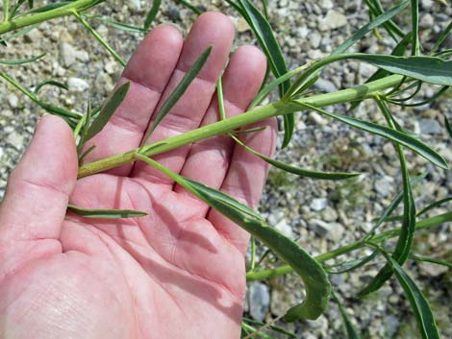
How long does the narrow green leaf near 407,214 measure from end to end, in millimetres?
It measures roughly 85 mm.
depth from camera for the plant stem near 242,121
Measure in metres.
Somewhere near 0.398 m.
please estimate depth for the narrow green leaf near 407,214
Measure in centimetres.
Its depth is about 38.8 cm.
